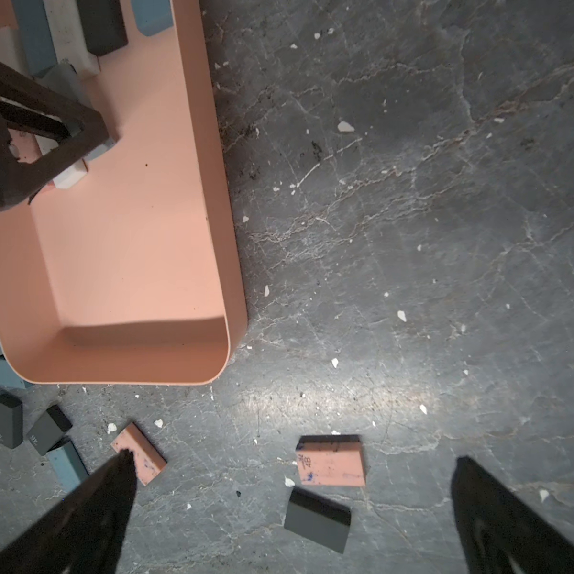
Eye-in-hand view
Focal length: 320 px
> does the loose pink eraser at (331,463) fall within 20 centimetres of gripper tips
yes
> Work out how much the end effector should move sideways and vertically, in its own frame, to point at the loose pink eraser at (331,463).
right 2.1 centimetres, down 10.5 centimetres
